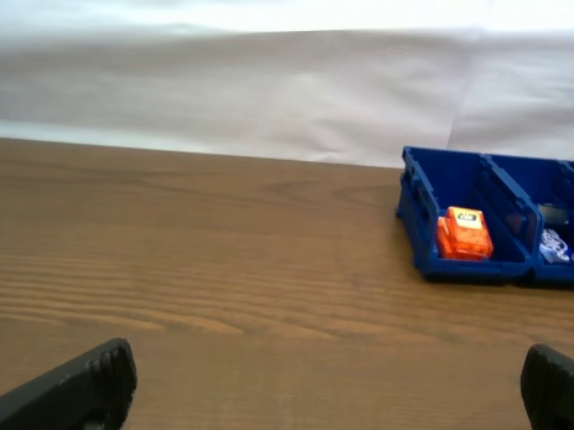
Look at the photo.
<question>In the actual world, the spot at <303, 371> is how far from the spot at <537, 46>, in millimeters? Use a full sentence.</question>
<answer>Between the spot at <303, 371> and the spot at <537, 46>, the distance is 516 mm.</answer>
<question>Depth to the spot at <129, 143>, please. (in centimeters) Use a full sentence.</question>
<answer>The spot at <129, 143> sits 63.2 cm from the camera.</answer>
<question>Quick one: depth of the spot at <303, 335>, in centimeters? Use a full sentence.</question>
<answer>In this image, the depth of the spot at <303, 335> is roughly 32.3 cm.</answer>
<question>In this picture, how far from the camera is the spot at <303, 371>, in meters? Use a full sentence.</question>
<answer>Seen from the camera, the spot at <303, 371> lies at a depth of 0.293 m.</answer>
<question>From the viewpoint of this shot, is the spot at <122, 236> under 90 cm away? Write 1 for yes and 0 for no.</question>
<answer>1</answer>
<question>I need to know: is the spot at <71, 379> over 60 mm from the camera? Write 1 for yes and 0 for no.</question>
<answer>1</answer>
